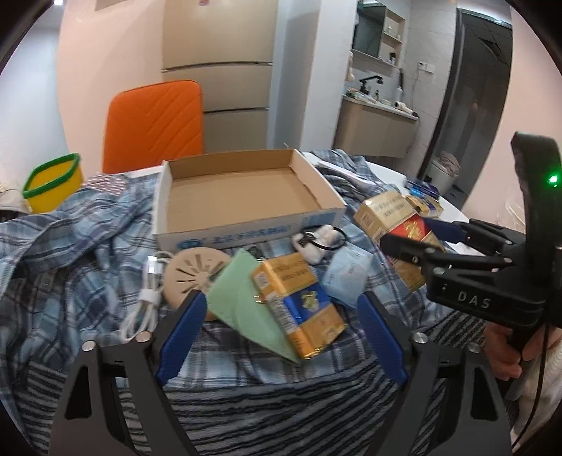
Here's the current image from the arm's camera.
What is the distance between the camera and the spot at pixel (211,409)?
It's 9.9 cm away.
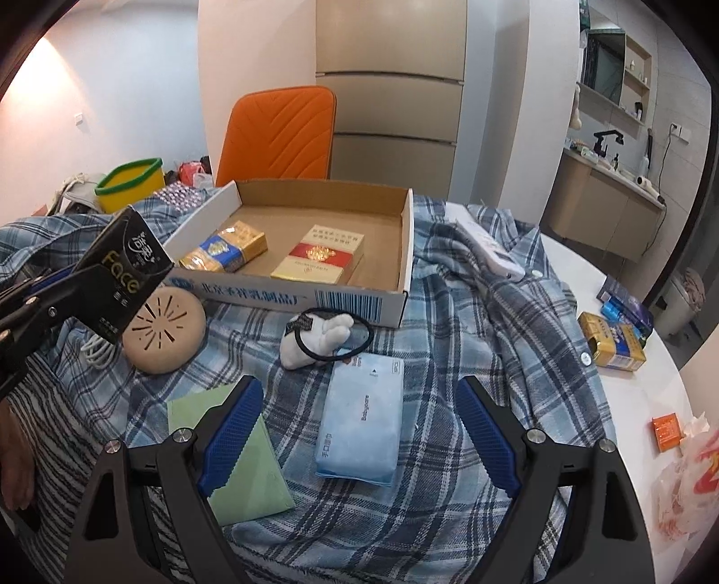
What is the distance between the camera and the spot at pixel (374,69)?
It's 68.1 cm away.
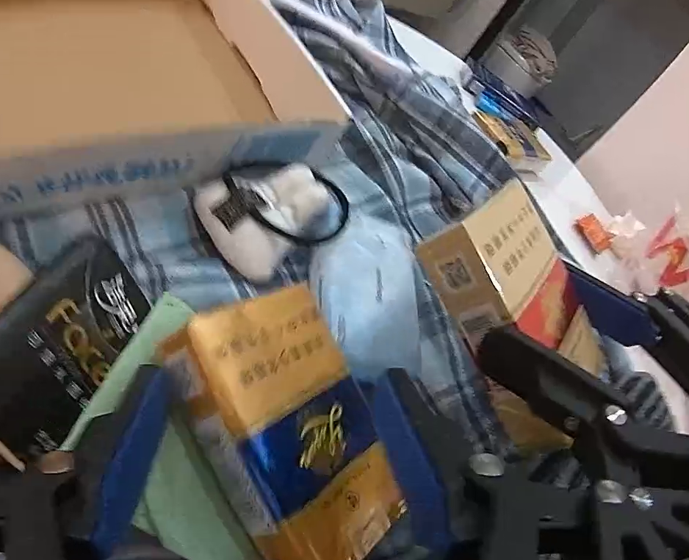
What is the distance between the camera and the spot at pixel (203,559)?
It's 10.1 cm away.
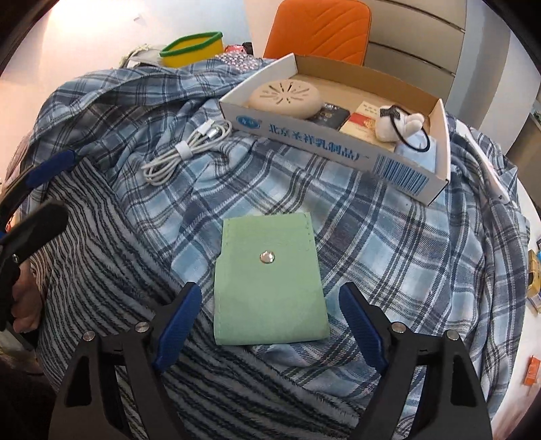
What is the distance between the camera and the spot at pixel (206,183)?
It's 18.2 cm away.
